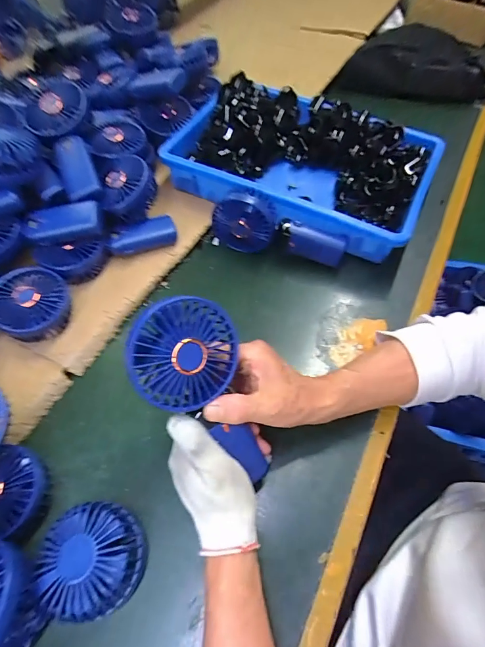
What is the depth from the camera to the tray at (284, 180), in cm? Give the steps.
Edge pixels: (164, 142), (412, 235)
Actual size across the view ≈ 40.6 cm
Size in pixels = √((412 − 164)² + (235 − 142)²) = 265 px
Focal length ≈ 370 px
Distance = focal length × actual size / size in pixels = 370 × 40.6 / 265 = 56.7 cm
